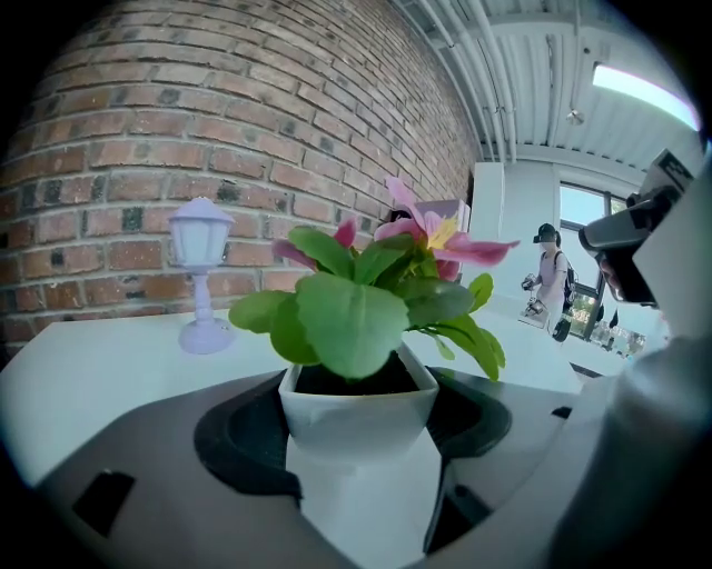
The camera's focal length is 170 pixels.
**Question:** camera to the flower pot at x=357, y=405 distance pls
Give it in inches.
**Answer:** 2.2 in.

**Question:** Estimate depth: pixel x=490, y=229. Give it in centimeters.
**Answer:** 115.8 cm.

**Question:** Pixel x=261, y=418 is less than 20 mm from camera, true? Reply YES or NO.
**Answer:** NO.

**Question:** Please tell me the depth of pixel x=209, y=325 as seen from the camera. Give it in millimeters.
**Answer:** 174 mm.

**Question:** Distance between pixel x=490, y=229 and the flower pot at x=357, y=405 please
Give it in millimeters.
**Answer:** 1652 mm.

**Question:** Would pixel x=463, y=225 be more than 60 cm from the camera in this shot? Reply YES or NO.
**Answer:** NO.

